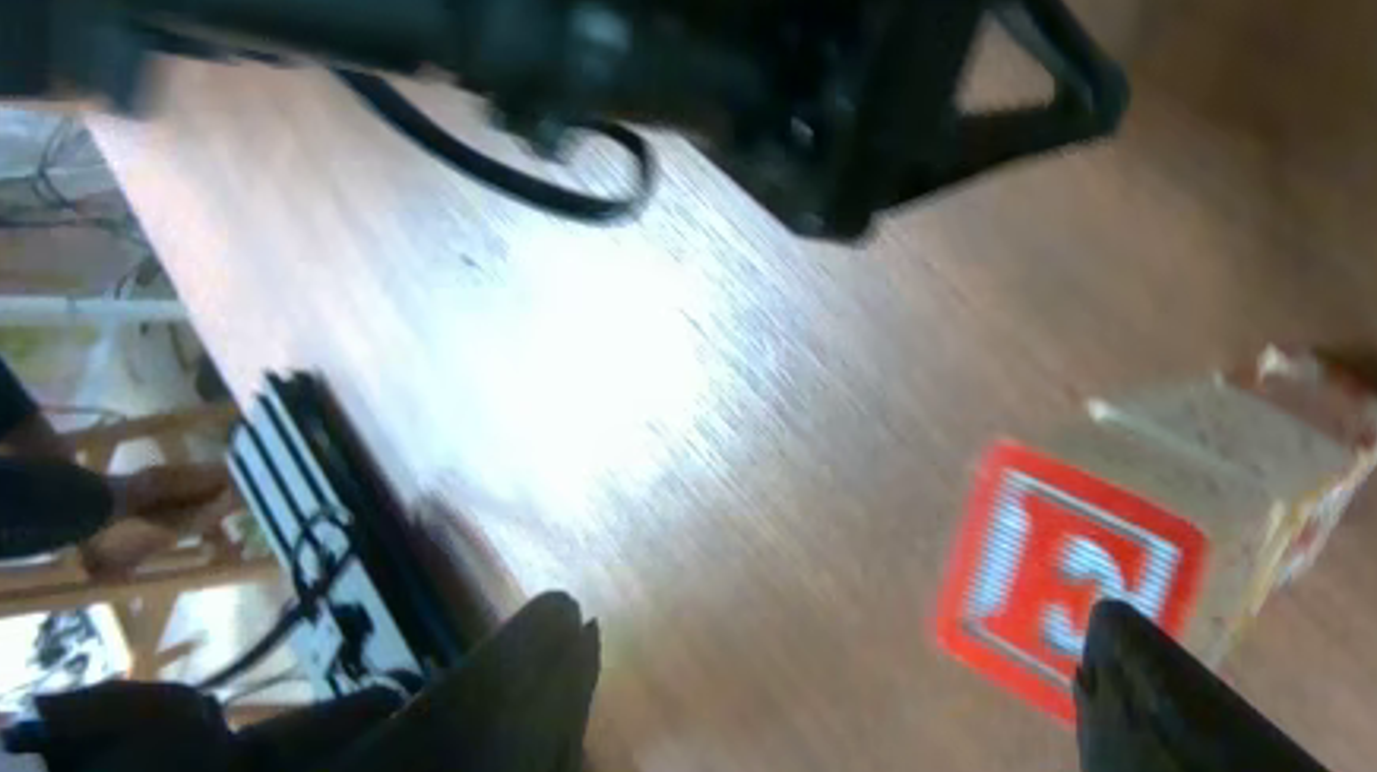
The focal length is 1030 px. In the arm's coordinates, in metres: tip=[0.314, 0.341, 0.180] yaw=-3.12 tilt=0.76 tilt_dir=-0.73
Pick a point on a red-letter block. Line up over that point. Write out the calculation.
Red-letter block: at (1065, 545)
Going straight down, the gripper lands at: (1014, 568)
Offset right in the image ≈ 0.006 m
Offset up in the image ≈ 0.003 m
Image right, in the arm's axes = (cos(yaw), sin(yaw)) = (cos(-3.12), sin(-3.12)) = (-1.000, -0.022)
Image up, in the arm's axes = (-sin(yaw), cos(yaw)) = (0.022, -1.000)
Move = offset right * image right + offset up * image up = 0.006 * (-1.000, -0.022) + 0.003 * (0.022, -1.000) = (-0.006, -0.003) m
Target = tip + move = (0.314, 0.341) + (-0.006, -0.003) = (0.308, 0.338) m
Distance to move = sqrt((-0.006)^2 + (-0.003)^2) = 0.007 m
Lined up before the move (within 0.02 m)? 0.007 < 0.02, so yes
